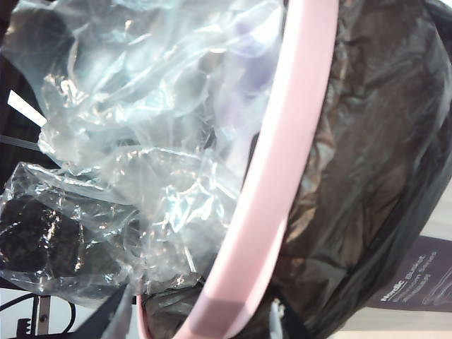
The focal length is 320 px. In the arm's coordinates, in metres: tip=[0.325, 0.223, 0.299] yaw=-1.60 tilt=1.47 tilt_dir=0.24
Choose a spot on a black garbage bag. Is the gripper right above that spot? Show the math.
Black garbage bag: at (367, 162)
Where the gripper would land: (219, 296)
Gap right in the picture ≈ 0.041 m
Gap up in the picture ≈ 0.032 m
Picture right, in the arm's axes = (cos(yaw), sin(yaw)) = (cos(-1.60), sin(-1.60)) = (-0.029, -1.000)
Picture up, in the arm's axes = (-sin(yaw), cos(yaw)) = (1.000, -0.029)
Move = gap right · picture right + gap up · picture up = 0.041 · (-0.029, -1.000) + 0.032 · (1.000, -0.029) = (0.031, -0.042) m
Target = tip + move = (0.325, 0.223) + (0.031, -0.042) = (0.356, 0.181) m
Length of the move = √(0.031² + (-0.042)²) = 0.052 m
Lined up (within 0.02 m)? 0.052 ≥ 0.02, so no
